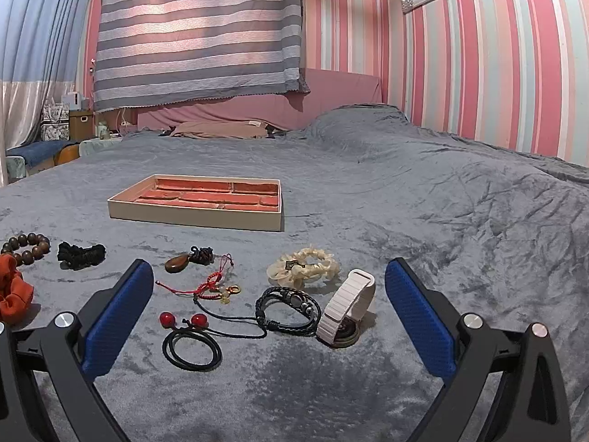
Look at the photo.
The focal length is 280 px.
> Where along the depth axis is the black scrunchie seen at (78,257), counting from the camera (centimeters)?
31.2
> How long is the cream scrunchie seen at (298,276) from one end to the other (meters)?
0.082
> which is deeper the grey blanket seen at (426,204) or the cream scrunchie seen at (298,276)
grey blanket
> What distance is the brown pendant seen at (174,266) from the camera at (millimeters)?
331
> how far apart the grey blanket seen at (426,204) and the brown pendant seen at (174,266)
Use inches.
19.9
